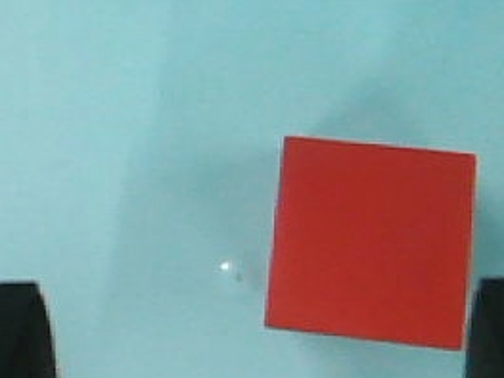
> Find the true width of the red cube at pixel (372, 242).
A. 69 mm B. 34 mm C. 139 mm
B
